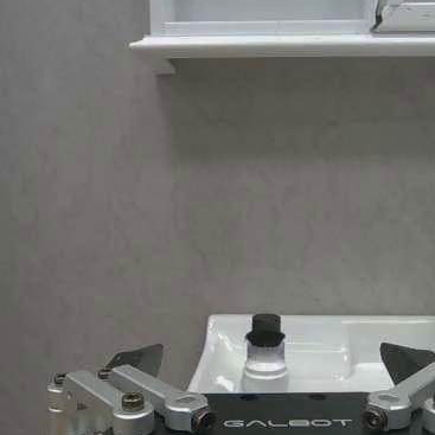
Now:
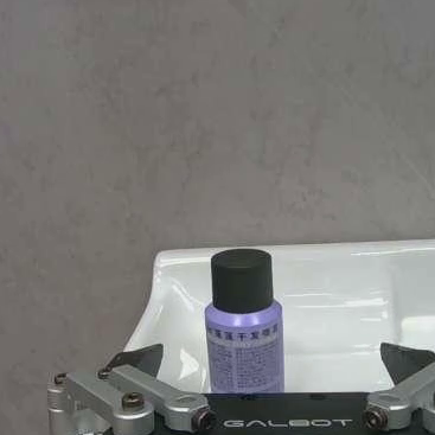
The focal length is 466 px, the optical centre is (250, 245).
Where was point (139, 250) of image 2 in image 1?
[198, 313]
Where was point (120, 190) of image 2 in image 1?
[190, 277]
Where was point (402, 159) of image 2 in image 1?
[357, 268]
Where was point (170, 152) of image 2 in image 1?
[222, 256]
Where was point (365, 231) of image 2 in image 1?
[335, 309]
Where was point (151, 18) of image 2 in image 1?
[218, 184]
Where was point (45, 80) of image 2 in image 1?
[154, 212]
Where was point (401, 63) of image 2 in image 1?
[356, 215]
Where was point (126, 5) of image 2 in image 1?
[205, 176]
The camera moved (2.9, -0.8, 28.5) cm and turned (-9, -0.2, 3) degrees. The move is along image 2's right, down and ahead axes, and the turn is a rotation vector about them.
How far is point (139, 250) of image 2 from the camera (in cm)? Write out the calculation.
In image 1: (198, 313)
Lens distortion: small
With the camera's turn undone = (198, 313) rotated by (9, 0.2, -3) degrees = (202, 242)
Shift in x = 202 − 139 = 63 px
Pixels from centre = 202 − 250 = -48 px
Depth = (focal length × move right − pixels from centre × move ahead) ÷ shift = (466 × 2.9 − (-48) × 28.5) ÷ 63 = (1351.4 − (-1368)) ÷ 63 = 2719.4 ÷ 63 = 43.2 cm
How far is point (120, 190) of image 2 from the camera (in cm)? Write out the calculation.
In image 1: (190, 277)
Lens distortion: small
With the camera's turn undone = (190, 277) rotated by (9, 0.2, -3) degrees = (191, 207)
Shift in x = 191 − 120 = 71 px
Pixels from centre = 191 − 250 = -59 px
Depth = (focal length × move right − pixels from centre × move ahead) ÷ shift = (466 × 2.9 − (-59) × 28.5) ÷ 71 = (1351.4 − (-1681.5)) ÷ 71 = 3032.9 ÷ 71 = 42.7 cm
